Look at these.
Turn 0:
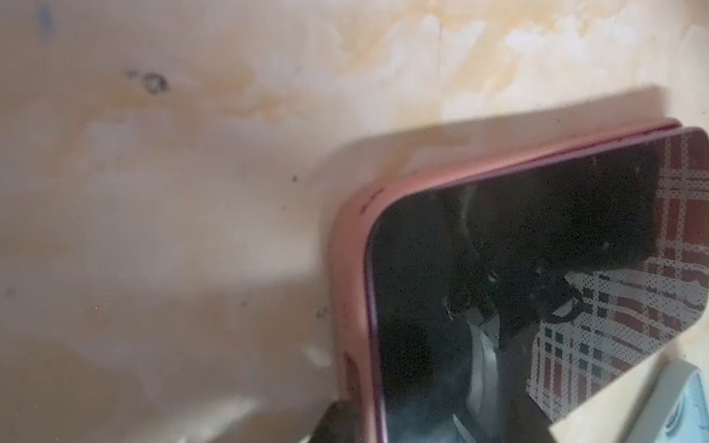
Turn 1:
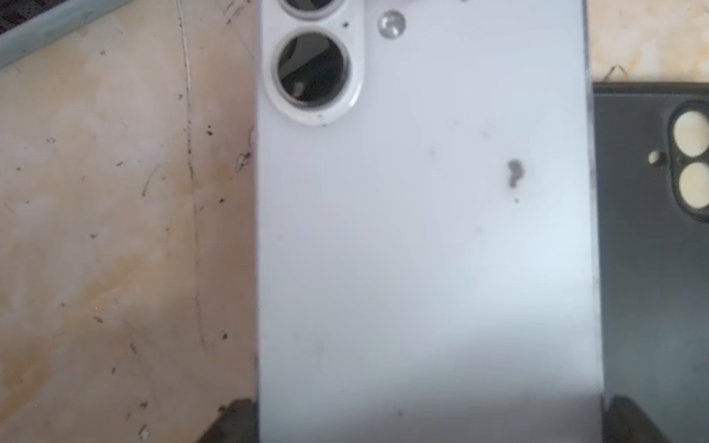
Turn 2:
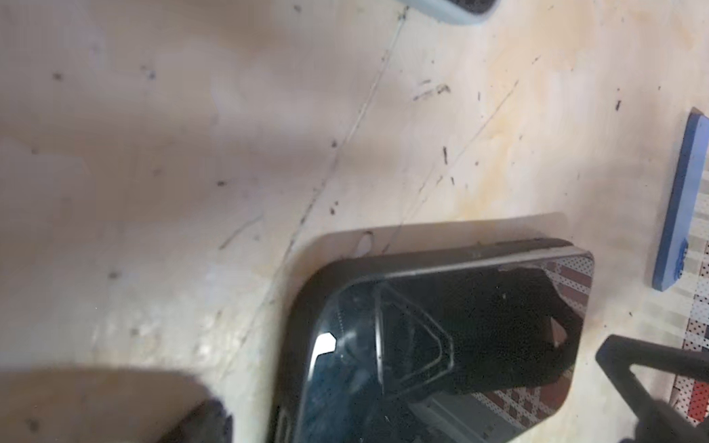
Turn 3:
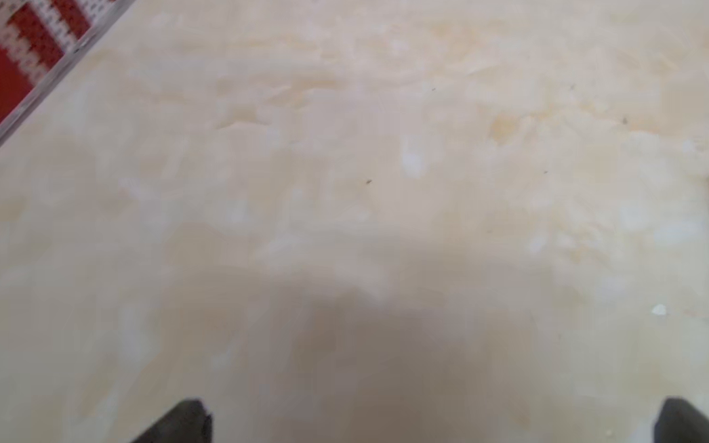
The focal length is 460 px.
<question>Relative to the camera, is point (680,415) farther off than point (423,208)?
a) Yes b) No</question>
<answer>b</answer>
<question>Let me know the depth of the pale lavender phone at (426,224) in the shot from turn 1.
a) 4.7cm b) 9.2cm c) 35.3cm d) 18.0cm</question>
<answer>b</answer>
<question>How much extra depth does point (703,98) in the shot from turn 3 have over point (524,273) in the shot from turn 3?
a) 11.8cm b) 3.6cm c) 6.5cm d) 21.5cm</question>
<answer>b</answer>
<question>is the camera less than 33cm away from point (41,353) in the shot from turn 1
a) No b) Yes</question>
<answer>b</answer>
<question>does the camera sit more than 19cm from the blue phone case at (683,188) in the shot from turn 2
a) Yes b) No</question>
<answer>a</answer>
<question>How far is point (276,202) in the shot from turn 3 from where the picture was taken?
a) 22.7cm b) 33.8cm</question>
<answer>a</answer>
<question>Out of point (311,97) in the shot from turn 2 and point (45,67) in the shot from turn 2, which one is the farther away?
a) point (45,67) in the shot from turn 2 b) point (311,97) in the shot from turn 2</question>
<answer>b</answer>
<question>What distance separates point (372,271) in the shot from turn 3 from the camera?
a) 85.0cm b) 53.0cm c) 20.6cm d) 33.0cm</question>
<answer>c</answer>
